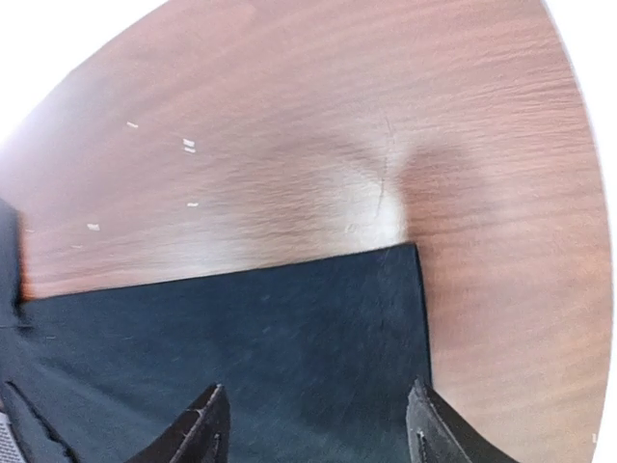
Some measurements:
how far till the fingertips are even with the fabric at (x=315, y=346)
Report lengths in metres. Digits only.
0.061
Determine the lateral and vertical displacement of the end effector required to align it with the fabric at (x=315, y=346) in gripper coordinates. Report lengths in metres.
0.001 left, then 0.033 down
